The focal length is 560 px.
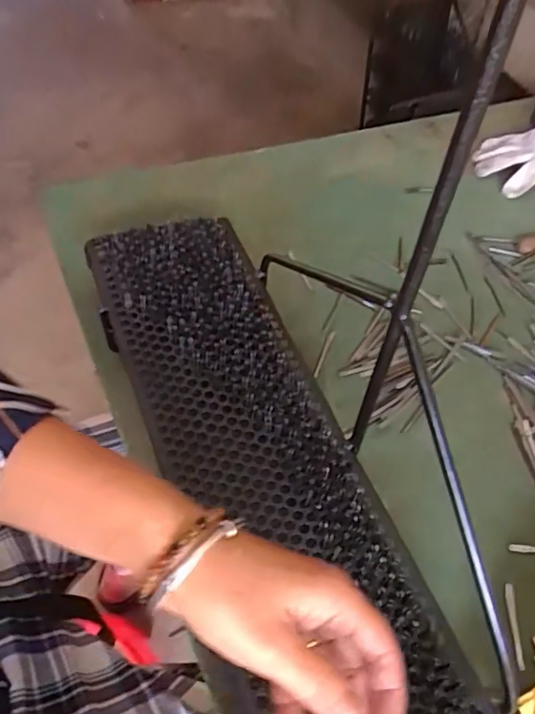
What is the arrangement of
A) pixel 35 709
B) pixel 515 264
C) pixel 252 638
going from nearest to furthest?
pixel 252 638 < pixel 35 709 < pixel 515 264

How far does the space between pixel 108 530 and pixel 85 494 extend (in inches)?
0.81

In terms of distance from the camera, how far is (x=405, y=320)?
12.73 inches

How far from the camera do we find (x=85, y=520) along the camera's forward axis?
0.872ft

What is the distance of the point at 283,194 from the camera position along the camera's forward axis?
0.82 meters

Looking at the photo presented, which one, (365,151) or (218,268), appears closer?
(218,268)

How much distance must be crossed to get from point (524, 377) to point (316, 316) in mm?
232

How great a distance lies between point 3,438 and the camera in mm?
287

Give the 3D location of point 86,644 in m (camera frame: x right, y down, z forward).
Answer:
(-0.149, 0.242, 0.458)

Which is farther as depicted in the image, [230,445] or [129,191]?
[129,191]

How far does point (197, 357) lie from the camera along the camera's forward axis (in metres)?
0.49

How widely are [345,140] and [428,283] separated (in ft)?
1.01

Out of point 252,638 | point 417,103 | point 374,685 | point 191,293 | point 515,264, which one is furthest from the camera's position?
point 417,103

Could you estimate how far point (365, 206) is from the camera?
0.79m

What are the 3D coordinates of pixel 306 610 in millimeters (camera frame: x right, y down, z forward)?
(18, 116, 244)

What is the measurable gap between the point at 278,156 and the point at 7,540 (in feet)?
1.96

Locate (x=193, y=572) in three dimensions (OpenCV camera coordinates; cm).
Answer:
(-3.1, 9.5, 23.9)

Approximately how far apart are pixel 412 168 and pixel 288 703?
72.9cm

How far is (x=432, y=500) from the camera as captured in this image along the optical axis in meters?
0.48

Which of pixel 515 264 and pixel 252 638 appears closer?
pixel 252 638

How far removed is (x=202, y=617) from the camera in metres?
0.24

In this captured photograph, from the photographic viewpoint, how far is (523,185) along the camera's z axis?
0.78m

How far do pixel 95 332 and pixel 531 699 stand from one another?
50.9cm
